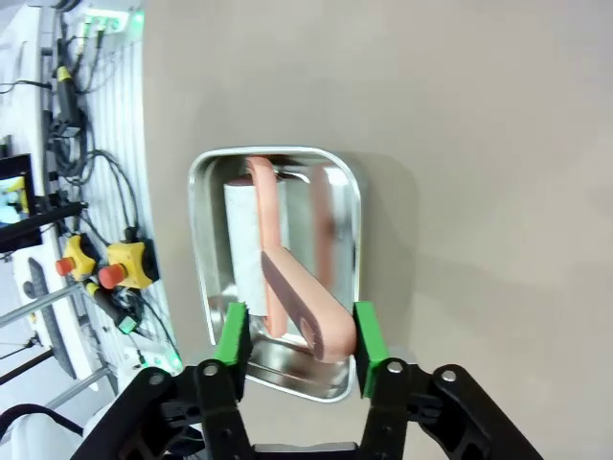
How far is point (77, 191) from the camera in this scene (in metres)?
0.652

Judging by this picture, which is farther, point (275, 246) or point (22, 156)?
point (22, 156)

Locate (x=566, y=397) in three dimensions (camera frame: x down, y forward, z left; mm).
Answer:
(135, 209, -216)

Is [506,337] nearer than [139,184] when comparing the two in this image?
Yes

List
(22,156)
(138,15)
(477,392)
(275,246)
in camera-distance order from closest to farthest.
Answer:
(477,392), (275,246), (138,15), (22,156)

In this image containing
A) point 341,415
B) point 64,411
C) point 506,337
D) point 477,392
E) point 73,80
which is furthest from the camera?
point 64,411

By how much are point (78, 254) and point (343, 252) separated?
0.658m

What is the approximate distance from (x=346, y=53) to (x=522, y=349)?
0.838ft

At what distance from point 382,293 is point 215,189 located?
0.150m

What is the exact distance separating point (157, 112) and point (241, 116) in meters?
0.106

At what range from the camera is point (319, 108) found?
24.2cm

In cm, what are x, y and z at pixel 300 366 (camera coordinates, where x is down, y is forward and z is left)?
(11.0, 27.9, 0.6)

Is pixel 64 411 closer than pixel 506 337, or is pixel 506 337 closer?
pixel 506 337

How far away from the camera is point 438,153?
21.5cm

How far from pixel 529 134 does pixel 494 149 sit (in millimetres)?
26

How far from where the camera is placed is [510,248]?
210 millimetres

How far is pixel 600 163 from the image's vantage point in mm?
166

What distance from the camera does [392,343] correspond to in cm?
26.7

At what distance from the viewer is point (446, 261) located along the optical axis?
0.232m

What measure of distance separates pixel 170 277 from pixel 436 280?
0.275 m

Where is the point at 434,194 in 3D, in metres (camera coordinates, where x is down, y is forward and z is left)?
(-0.028, 0.224, -0.086)

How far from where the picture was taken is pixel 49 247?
74.1 cm

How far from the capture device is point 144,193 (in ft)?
1.832
